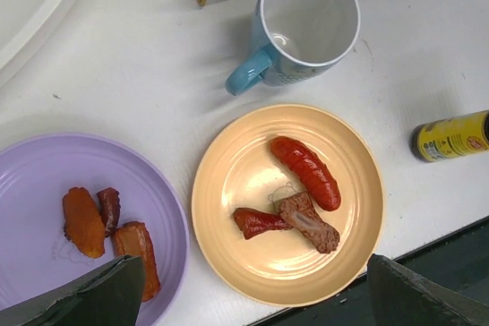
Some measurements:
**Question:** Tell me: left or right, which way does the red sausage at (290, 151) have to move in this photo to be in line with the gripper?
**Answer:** left

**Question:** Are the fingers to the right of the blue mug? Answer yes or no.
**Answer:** no

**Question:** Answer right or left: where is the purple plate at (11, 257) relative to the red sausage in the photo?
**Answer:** left

